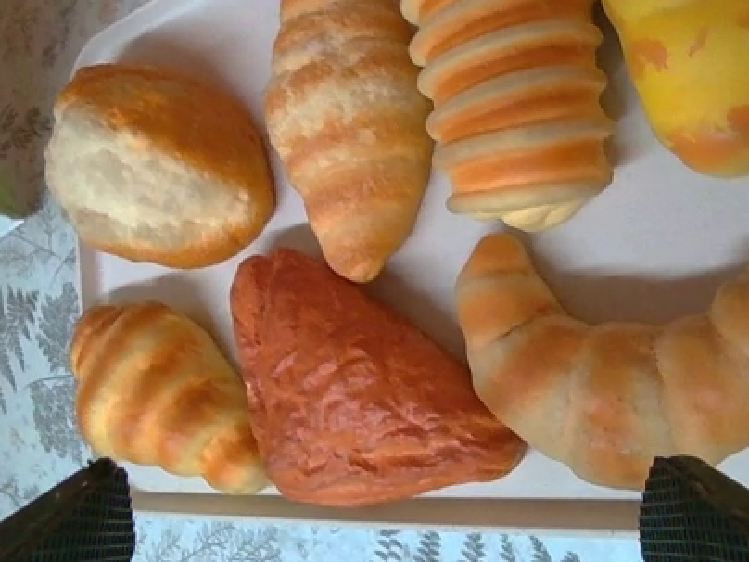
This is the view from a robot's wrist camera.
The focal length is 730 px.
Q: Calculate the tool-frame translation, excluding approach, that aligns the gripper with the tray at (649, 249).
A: Right 89 millimeters, down 35 millimeters.
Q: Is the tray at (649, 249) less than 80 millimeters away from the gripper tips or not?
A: No.
